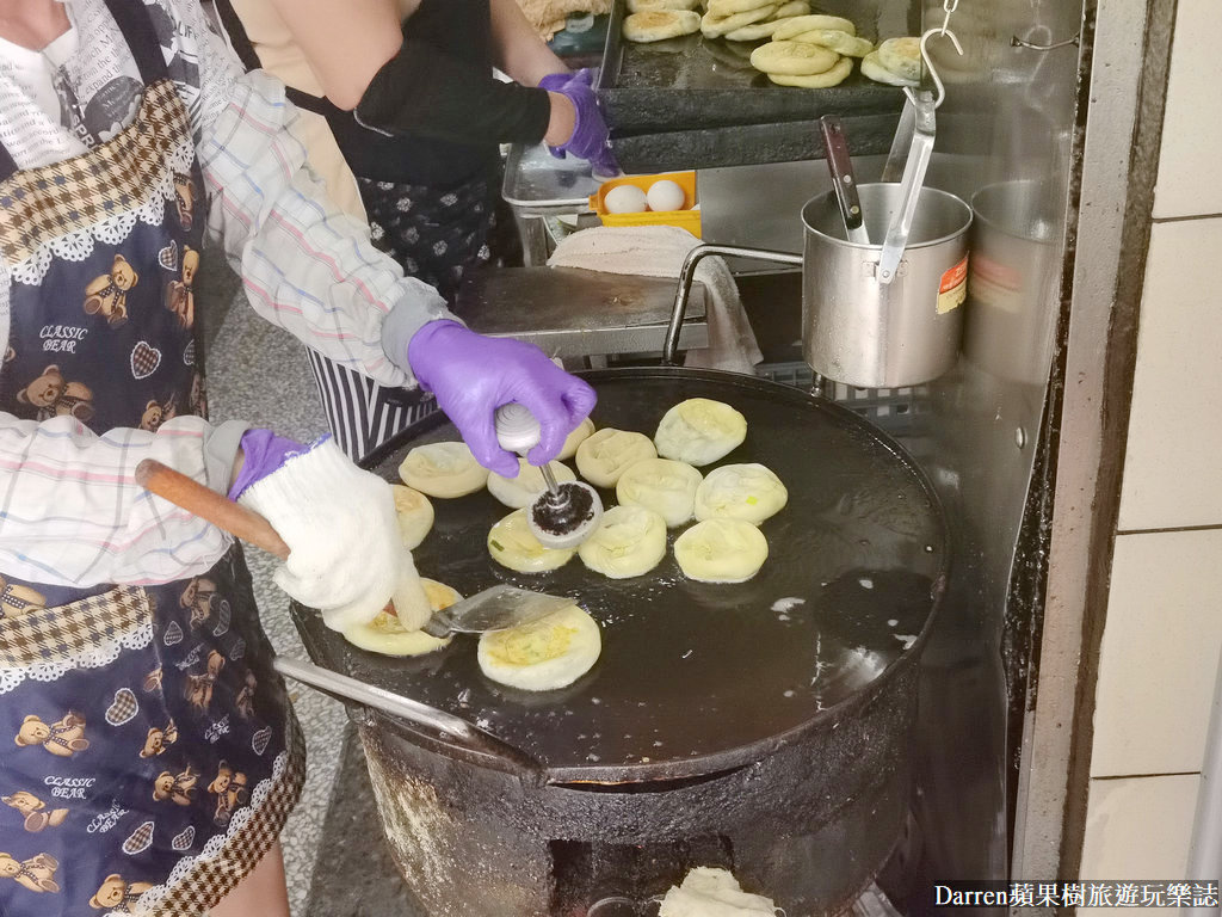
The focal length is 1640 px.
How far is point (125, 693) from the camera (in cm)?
144.7
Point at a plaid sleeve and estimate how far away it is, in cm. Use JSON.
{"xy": [303, 238], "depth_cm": 155.2}
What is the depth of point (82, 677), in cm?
141.3
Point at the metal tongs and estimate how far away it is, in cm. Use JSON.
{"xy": [911, 157], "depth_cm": 146.6}
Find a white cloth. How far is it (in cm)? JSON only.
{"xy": [670, 263], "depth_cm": 194.7}
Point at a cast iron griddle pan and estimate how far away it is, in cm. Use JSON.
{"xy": [680, 626], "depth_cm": 149.6}
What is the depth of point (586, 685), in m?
1.443
